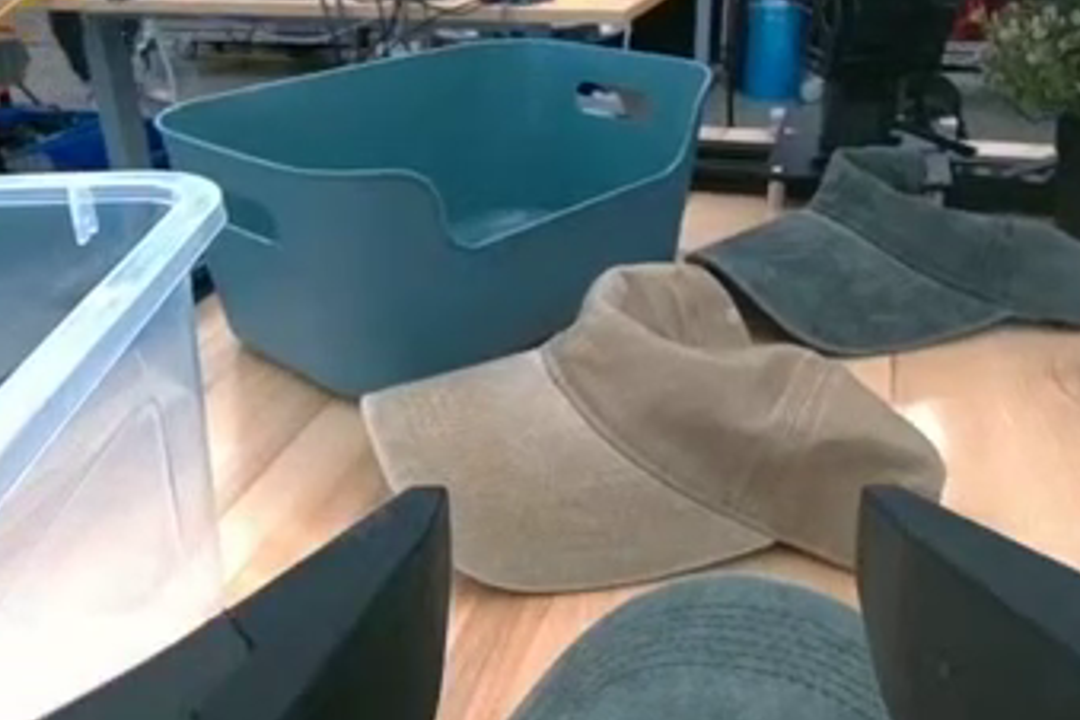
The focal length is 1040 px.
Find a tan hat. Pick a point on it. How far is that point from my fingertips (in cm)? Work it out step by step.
Where the fingertips would meet: at (661, 541), depth: about 11.0 cm
Tan hat: at (661, 444), depth: about 37.4 cm
Forward = object depth - fingertip depth = 37.4 - 11.0 = 26.4 cm
Right of the fingertips: about 2.4 cm
Down from the fingertips: about 1.1 cm
Distance = sqrt(forward^2 + right^2 + down^2) = sqrt(26.4^2 + 2.4^2 + 1.1^2) = 26.5 cm
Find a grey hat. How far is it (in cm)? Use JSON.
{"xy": [880, 272], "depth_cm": 54.4}
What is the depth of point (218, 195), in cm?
32.3
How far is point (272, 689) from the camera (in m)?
0.07
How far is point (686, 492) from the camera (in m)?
0.37
